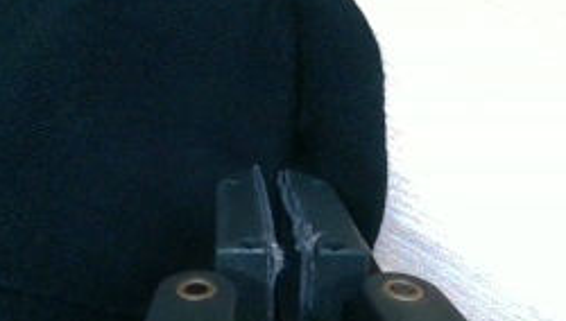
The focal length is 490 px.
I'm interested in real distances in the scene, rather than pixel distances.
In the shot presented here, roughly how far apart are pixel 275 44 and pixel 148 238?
0.144 ft

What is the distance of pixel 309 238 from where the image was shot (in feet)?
0.253

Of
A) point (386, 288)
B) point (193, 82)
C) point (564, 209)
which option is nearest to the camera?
point (386, 288)

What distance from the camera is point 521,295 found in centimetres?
11.4

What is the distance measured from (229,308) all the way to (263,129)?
0.040 m

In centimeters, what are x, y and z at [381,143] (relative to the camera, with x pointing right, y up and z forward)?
(1.9, 0.3, 10.1)

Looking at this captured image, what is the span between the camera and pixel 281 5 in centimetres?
9.7

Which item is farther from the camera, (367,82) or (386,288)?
(367,82)

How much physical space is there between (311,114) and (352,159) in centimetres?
1.2

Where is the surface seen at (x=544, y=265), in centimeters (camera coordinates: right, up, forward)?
(5.8, -2.4, 11.6)

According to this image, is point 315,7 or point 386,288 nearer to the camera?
point 386,288

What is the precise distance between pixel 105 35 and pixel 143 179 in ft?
0.090

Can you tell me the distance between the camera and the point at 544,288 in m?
0.115

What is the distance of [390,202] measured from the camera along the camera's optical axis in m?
0.116

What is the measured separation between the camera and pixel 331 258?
0.073m

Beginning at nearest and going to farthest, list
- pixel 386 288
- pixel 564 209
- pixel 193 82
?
1. pixel 386 288
2. pixel 193 82
3. pixel 564 209

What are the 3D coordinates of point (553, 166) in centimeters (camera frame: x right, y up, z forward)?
(6.2, -0.2, 12.2)

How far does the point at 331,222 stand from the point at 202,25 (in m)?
0.044

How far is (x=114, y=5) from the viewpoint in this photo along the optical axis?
90 mm

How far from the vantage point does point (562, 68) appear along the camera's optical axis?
128mm

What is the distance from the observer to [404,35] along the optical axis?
128 millimetres

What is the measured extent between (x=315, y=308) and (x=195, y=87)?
46 millimetres

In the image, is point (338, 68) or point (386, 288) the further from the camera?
point (338, 68)
